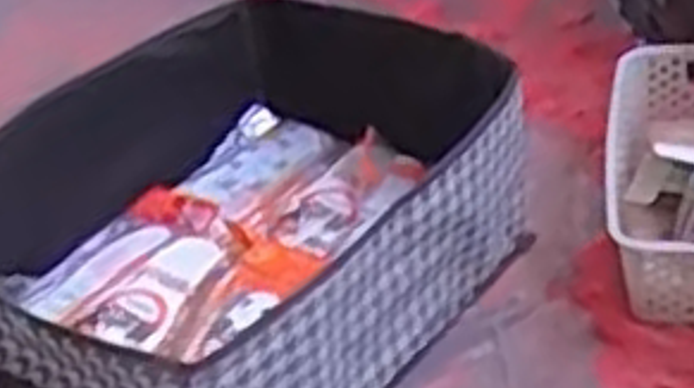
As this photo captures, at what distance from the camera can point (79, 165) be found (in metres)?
1.209

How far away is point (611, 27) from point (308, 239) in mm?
490

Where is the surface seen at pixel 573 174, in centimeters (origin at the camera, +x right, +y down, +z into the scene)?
(21.0, -1.8, 133.7)

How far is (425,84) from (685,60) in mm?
263

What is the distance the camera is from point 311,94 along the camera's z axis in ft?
4.250

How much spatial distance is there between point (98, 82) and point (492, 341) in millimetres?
387

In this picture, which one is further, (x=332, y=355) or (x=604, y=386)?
(x=604, y=386)

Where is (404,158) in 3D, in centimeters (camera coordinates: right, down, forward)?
(5.0, -3.1, 127.8)

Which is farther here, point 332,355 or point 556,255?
point 556,255

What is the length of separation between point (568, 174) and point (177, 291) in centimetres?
39.2

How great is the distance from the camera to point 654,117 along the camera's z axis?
1.310 metres

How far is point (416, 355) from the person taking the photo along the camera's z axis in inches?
44.98

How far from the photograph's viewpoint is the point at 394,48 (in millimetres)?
1276

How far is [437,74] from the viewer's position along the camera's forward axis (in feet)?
4.100

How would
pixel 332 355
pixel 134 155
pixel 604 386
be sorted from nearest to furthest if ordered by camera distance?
pixel 332 355, pixel 604 386, pixel 134 155

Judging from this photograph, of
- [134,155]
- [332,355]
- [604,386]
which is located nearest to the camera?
[332,355]

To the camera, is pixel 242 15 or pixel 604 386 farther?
pixel 242 15

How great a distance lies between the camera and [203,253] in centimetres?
118.3

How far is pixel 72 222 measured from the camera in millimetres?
1213

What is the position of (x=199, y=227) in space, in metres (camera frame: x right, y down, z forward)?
(-0.122, 0.028, 1.221)

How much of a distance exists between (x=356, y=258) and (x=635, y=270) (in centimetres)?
26.5

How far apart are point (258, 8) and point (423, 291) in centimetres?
31.9

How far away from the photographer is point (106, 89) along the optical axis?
122.4 cm
